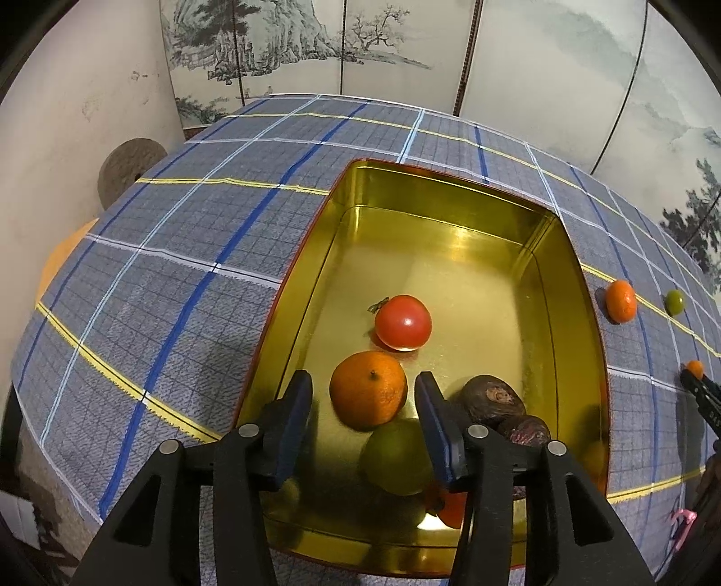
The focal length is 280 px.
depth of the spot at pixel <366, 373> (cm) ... 11.8
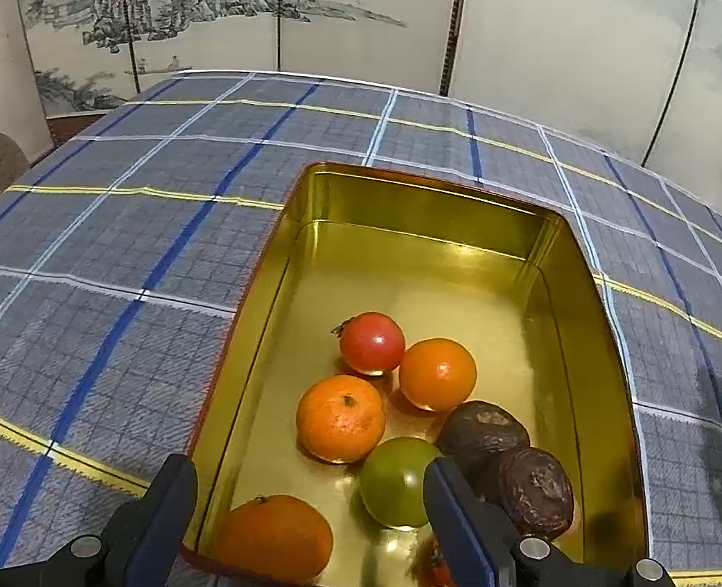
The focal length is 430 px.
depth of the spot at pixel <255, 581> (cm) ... 10.0
